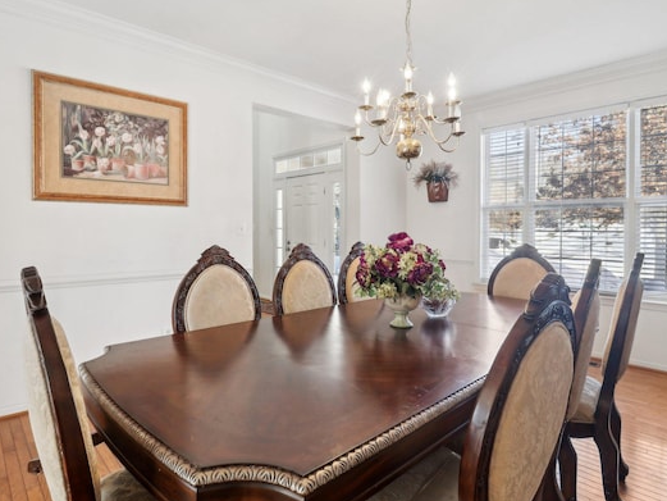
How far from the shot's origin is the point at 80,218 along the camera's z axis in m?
2.73

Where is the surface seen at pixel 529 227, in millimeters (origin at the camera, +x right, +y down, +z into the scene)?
(1998, -237, 4328)

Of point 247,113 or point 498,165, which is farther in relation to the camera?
point 498,165

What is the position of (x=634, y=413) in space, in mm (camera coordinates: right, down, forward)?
(1978, 1072, 2839)

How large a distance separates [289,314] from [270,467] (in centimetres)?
136

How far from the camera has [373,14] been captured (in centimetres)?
274

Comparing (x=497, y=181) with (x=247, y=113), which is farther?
(x=497, y=181)

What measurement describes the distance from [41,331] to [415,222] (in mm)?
4715

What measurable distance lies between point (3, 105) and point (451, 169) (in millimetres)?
4169

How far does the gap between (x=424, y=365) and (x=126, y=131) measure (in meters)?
2.68

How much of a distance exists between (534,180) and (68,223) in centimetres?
417

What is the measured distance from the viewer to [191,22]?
2824 millimetres

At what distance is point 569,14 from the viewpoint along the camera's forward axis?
2807 mm

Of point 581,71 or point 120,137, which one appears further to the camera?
point 581,71

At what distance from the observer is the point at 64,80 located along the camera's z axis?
8.59ft

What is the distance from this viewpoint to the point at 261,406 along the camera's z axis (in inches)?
39.9

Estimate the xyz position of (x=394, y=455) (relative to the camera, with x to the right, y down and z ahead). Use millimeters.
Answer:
(132, 445, 909)

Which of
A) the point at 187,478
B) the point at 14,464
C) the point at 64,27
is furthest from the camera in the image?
the point at 64,27

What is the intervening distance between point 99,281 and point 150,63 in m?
1.67

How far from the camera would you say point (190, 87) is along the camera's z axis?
10.7 feet

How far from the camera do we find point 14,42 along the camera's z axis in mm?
2453

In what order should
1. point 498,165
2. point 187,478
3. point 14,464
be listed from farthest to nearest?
point 498,165
point 14,464
point 187,478

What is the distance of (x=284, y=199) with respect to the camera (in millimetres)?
6024
